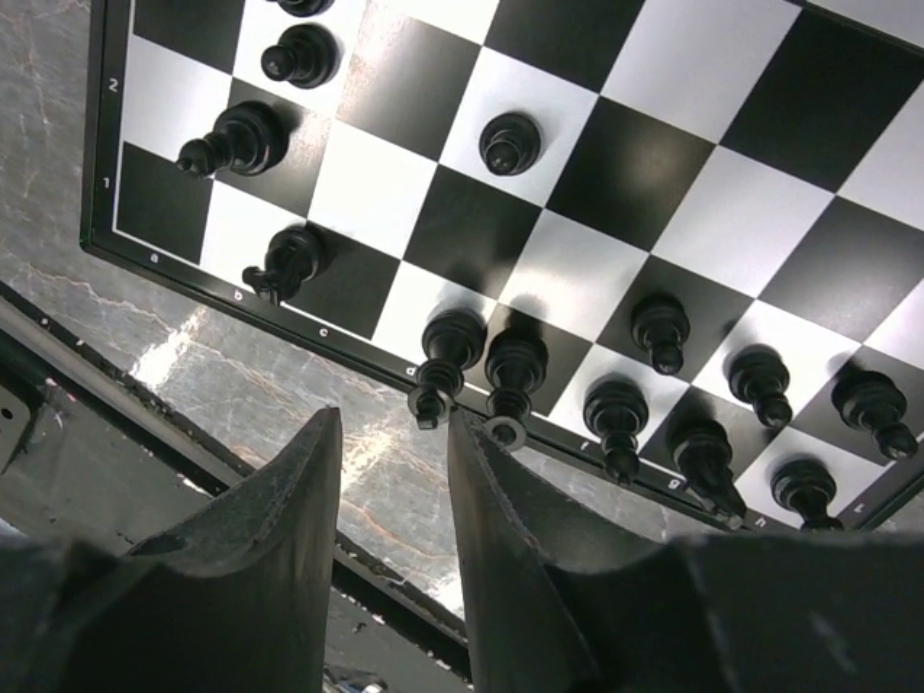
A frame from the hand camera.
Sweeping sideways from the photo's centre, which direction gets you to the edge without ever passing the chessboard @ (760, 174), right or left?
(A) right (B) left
B
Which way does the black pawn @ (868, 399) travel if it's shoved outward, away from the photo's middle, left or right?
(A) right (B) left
A
